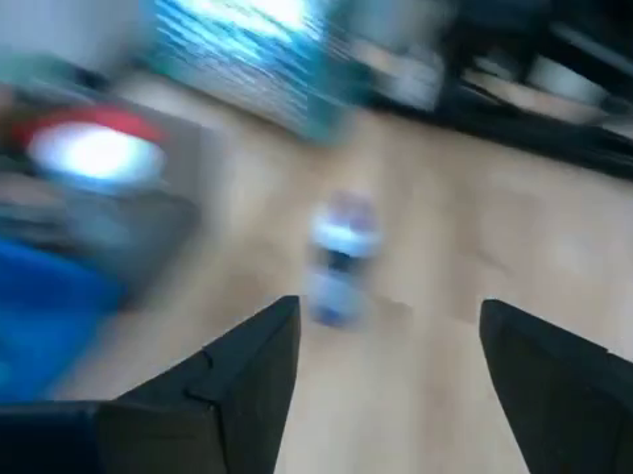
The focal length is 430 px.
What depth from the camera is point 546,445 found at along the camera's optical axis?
0.074 metres

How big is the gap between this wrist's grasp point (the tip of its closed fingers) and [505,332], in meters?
0.029

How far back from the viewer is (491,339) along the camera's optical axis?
96 mm

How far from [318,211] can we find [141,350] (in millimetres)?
189

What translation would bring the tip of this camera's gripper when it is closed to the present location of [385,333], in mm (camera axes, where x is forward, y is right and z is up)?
(215, 34, -54)

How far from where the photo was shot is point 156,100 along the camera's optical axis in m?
0.489

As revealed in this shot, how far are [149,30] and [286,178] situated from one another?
0.751 feet

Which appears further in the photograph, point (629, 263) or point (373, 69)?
point (373, 69)

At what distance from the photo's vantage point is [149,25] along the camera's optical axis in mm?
475

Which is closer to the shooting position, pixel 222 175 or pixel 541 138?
pixel 222 175

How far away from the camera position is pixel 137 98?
0.488 meters

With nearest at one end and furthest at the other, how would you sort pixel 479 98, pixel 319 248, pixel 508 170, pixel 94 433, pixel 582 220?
pixel 94 433, pixel 319 248, pixel 582 220, pixel 508 170, pixel 479 98

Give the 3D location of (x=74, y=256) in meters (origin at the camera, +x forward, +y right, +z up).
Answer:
(0.278, -0.150, -0.012)

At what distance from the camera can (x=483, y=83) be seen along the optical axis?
552 millimetres

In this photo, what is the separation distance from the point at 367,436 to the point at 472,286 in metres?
0.162

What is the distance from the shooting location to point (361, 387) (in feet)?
0.960

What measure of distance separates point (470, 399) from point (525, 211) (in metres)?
0.233

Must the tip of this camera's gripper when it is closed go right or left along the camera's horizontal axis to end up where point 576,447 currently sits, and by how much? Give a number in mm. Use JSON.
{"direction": "right", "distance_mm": 23}

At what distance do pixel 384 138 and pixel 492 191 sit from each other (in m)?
0.137

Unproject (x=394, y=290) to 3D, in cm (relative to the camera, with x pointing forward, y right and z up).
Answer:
(35.1, 6.6, -4.4)

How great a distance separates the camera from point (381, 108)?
1.743ft

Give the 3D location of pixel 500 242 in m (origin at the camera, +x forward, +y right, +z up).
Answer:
(0.401, 0.179, -0.006)

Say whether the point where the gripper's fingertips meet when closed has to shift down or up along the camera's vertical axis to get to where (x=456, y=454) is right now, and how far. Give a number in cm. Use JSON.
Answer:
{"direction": "down", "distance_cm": 12.2}

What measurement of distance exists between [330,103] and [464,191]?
0.177 metres

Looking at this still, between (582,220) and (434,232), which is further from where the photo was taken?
(582,220)

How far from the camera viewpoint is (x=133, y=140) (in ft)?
0.887

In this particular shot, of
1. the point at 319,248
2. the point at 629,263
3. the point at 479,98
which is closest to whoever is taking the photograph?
the point at 319,248
